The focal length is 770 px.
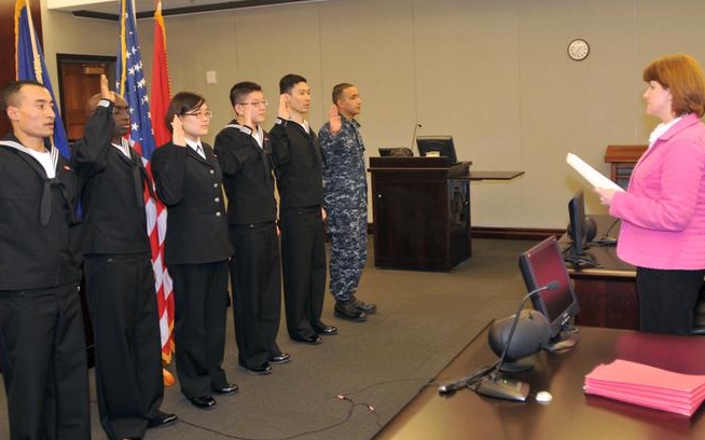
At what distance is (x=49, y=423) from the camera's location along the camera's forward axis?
300 centimetres

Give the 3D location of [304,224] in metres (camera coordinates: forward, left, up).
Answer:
(4.89, 0.30, -0.03)

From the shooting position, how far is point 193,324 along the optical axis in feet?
12.7

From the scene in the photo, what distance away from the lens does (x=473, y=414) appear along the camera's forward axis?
71.9 inches

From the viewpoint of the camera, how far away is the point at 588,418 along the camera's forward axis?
5.73 ft

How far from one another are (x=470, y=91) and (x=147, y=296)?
6.05m

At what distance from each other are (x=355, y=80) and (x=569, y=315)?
734 centimetres

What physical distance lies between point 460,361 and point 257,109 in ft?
8.24

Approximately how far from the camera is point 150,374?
3565mm

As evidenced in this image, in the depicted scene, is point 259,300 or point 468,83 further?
point 468,83

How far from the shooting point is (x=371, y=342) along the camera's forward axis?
4996 mm

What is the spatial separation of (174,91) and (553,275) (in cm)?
930

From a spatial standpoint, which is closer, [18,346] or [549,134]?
[18,346]

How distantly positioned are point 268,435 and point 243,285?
3.45 ft

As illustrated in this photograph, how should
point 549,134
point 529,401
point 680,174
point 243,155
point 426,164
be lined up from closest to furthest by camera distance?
point 529,401
point 680,174
point 243,155
point 426,164
point 549,134

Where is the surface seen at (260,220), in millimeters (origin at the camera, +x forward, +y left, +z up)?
(4356, 511, -4)

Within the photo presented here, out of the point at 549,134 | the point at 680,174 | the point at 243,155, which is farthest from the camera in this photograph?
the point at 549,134

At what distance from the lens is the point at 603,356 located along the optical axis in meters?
2.18

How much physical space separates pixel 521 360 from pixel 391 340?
9.47ft

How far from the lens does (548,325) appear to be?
2120mm

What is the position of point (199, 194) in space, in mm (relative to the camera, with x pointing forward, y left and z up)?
(3827, 739, 121)

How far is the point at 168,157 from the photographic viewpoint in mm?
3695

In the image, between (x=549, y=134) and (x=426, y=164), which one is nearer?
(x=426, y=164)
